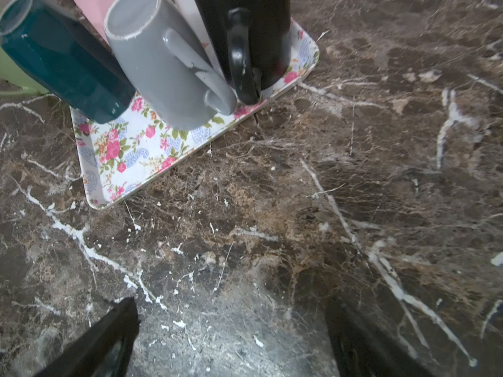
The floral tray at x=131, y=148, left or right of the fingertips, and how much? My estimate is 124 mm to the left.
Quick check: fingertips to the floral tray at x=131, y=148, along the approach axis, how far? Roughly 196 mm.
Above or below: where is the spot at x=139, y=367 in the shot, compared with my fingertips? The spot at x=139, y=367 appears below the fingertips in the shot.
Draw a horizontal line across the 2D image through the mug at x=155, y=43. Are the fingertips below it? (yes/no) Yes.
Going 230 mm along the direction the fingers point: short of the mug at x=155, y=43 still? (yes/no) no
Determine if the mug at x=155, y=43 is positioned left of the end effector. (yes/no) yes
